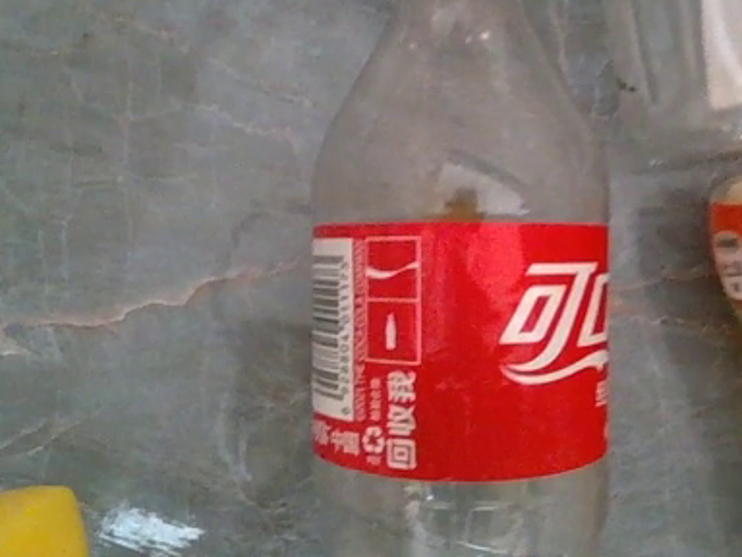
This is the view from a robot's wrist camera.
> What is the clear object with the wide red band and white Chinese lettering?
A Coca-Cola bottle
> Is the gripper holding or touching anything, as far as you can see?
No gripper contact with any object can be clearly seen.
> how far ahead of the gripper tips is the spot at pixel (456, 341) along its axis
roughly 4.1 cm
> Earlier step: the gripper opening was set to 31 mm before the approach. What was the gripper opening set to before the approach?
31 mm
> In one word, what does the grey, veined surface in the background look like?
Marble
